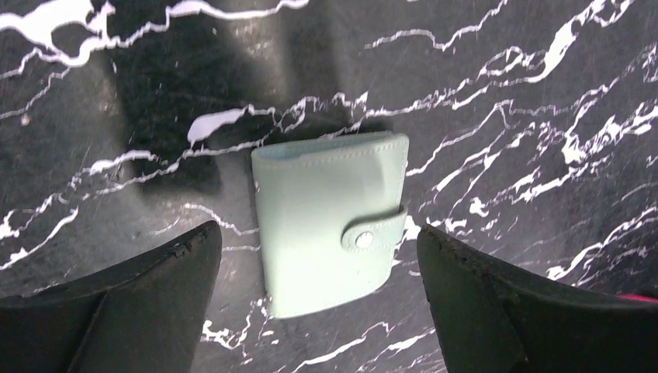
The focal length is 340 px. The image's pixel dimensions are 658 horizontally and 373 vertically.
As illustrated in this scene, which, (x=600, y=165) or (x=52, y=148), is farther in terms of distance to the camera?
(x=600, y=165)

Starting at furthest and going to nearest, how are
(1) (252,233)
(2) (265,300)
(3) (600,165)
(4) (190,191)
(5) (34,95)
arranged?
(3) (600,165) > (2) (265,300) > (1) (252,233) > (4) (190,191) > (5) (34,95)

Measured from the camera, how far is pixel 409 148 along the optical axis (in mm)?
185

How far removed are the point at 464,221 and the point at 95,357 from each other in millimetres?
217

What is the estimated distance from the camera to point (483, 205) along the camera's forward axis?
0.228 metres

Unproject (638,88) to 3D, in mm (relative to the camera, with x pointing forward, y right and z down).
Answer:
(221, 211, -67)

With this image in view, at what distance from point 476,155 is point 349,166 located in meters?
0.094

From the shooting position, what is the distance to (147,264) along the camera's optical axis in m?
0.094

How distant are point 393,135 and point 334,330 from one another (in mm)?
153

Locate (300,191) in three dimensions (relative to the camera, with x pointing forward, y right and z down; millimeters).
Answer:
(154, -10, 1)

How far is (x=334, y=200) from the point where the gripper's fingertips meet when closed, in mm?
20

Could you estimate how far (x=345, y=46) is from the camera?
147 millimetres

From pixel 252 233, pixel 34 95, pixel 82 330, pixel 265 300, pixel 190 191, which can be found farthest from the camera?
pixel 265 300

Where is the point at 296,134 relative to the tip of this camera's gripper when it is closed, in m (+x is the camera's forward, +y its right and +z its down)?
(0.010, -0.010, -0.044)

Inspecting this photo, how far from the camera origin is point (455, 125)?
18.7cm

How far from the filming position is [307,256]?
0.176 meters

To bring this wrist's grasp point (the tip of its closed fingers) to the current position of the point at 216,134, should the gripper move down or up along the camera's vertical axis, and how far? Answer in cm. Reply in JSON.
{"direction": "up", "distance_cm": 4.2}

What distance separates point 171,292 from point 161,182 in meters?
0.066

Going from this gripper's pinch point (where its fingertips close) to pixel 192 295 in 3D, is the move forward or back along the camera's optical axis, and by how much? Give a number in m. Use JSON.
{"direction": "back", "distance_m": 0.032}

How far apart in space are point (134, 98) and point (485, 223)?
0.226 metres

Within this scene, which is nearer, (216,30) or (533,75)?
(216,30)

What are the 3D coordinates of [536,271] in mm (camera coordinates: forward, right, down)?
(297, 191, 73)

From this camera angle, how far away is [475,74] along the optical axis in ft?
0.575

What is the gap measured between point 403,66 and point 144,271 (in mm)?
138

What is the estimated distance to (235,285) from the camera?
0.193 m

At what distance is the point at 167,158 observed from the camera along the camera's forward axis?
146 millimetres

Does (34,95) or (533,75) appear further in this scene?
(533,75)
